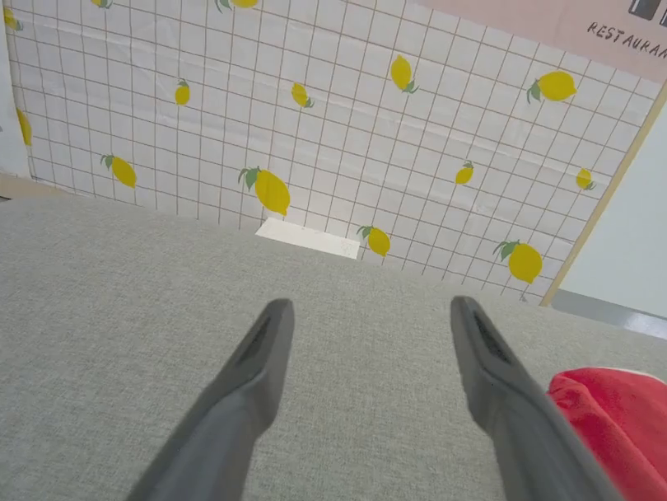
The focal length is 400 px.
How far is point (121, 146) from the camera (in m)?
0.851
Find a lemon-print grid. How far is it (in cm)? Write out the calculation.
Position in the image: (368, 153)
Opposite edges: (9, 40), (606, 184)
Apparent size = sqrt((606 - 9)**2 + (184 - 40)**2) = 614 px
True size ~ 120.7 cm
Depth = focal length * true size / apparent size = 400 * 120.7 / 614 = 78.6 cm
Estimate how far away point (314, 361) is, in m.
0.257
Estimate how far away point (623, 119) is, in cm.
72.9
